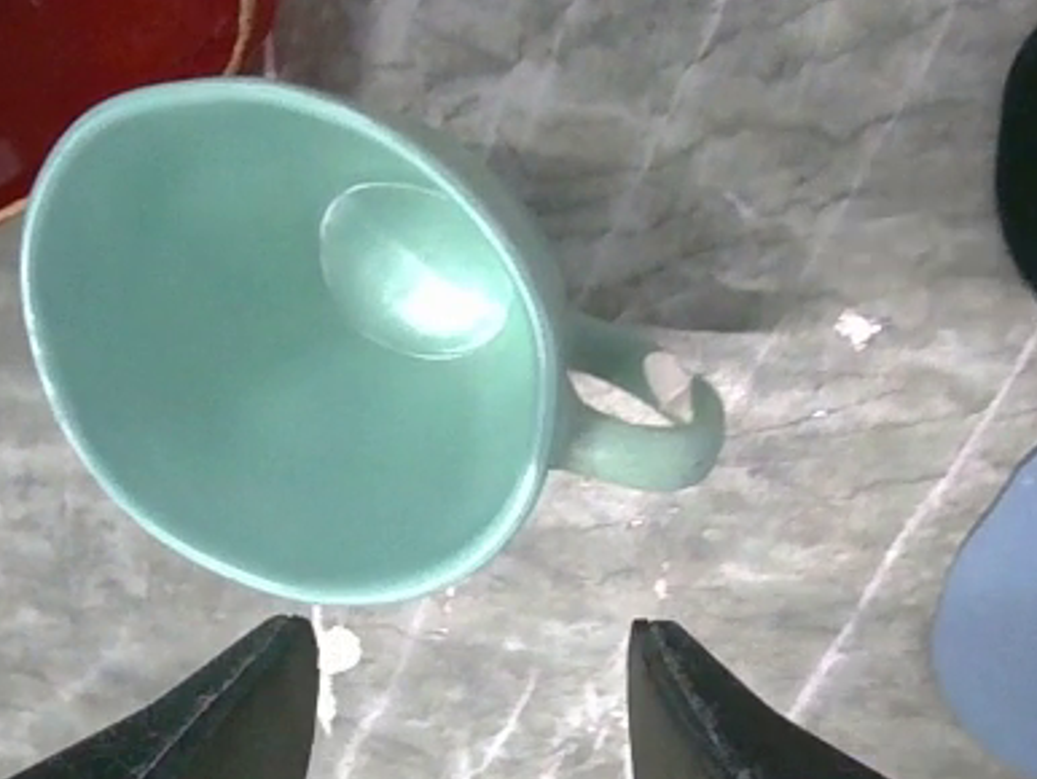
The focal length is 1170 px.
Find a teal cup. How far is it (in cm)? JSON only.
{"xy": [283, 350], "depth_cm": 22.9}
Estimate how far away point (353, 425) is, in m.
0.225
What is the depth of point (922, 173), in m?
0.194
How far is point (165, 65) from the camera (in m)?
0.234
